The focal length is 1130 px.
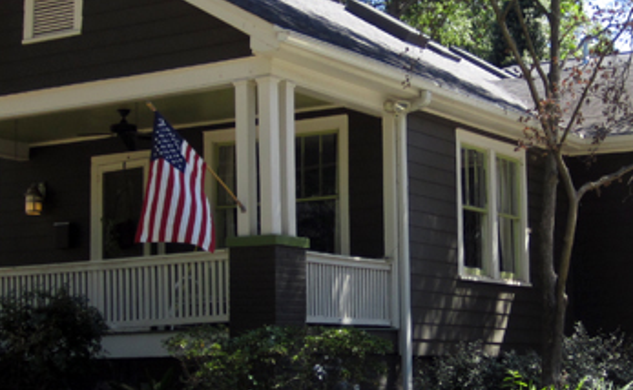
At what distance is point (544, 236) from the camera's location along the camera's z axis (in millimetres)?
10583

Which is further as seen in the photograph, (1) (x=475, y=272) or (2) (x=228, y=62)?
(1) (x=475, y=272)

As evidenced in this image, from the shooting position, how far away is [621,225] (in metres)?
14.9

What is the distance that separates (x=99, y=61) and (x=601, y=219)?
7177 millimetres

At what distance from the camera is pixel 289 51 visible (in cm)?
1037

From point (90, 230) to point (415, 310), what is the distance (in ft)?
15.8

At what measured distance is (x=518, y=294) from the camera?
14.0 meters

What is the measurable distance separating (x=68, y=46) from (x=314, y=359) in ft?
14.7

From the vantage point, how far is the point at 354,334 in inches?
393

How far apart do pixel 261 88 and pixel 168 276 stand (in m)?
2.18

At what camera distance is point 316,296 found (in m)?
10.9

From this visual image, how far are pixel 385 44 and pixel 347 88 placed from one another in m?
3.13

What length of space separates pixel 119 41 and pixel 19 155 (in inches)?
169

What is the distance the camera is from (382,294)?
1188 cm

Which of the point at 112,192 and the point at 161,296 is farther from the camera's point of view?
the point at 112,192

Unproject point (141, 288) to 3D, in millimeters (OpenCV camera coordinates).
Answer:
(-1744, 936, 11362)

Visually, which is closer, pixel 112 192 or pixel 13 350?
pixel 13 350

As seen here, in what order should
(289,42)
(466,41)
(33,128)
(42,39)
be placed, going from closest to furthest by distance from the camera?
(289,42) < (42,39) < (33,128) < (466,41)

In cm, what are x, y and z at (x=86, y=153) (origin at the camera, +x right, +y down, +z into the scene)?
(-300, -54, 1489)

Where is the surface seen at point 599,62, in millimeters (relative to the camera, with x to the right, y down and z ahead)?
(2549, -1192, 10075)

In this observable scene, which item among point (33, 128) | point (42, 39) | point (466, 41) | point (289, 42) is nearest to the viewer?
point (289, 42)

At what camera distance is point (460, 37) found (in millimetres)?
29111

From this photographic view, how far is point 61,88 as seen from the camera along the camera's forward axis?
465 inches
